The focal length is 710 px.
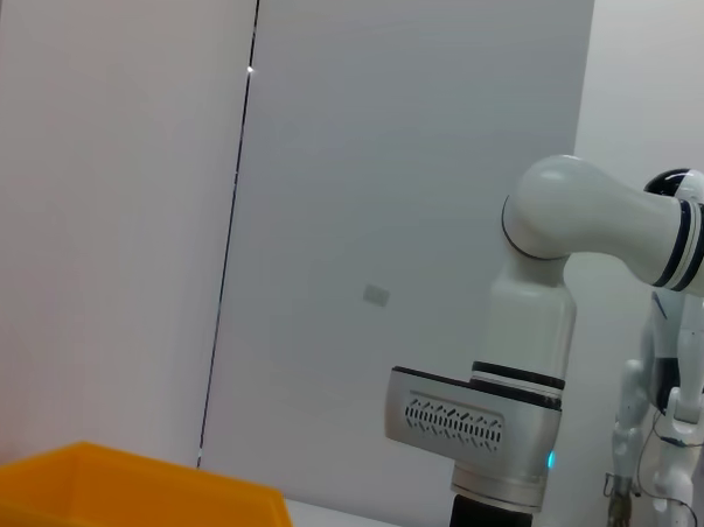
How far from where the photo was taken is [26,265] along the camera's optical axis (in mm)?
563

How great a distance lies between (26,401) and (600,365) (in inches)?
88.85

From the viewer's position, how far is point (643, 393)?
7.214 ft

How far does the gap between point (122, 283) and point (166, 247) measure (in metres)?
0.081

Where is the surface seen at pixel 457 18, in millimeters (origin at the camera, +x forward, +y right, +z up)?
(837, 122, 285)

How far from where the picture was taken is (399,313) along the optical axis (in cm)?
84.3

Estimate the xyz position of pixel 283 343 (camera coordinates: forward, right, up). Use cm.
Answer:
(87.2, -8.5, -9.9)

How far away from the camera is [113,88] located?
64.1 cm

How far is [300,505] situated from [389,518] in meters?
0.105

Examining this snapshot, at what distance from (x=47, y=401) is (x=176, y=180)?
0.270 metres

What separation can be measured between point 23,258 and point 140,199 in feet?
0.534

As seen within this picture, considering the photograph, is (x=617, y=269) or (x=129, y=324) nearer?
(x=129, y=324)

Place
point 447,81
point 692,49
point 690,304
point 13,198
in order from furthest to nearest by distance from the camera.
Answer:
point 692,49, point 690,304, point 447,81, point 13,198

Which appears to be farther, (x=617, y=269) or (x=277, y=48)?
(x=617, y=269)

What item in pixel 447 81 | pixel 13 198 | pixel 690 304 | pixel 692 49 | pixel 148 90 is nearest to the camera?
pixel 13 198

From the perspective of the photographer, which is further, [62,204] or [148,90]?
[148,90]

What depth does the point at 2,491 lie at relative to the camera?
496 millimetres

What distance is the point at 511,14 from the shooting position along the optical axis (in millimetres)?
824

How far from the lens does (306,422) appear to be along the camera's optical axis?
0.861m

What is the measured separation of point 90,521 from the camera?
22.25 inches

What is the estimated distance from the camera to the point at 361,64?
0.861m

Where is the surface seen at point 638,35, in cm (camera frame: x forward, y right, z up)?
(249.7, 98.0, 78.4)

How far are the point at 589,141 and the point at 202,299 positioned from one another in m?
2.020
